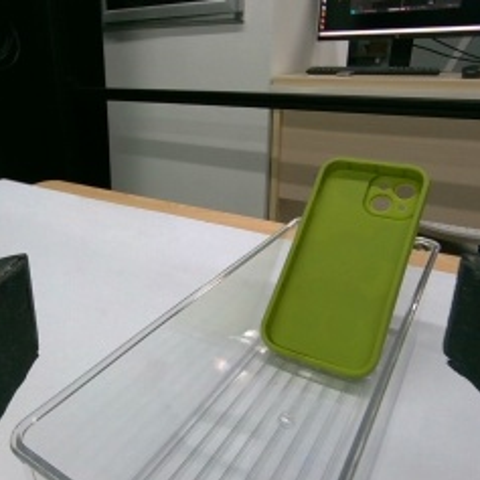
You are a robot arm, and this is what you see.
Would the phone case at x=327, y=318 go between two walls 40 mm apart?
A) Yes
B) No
B
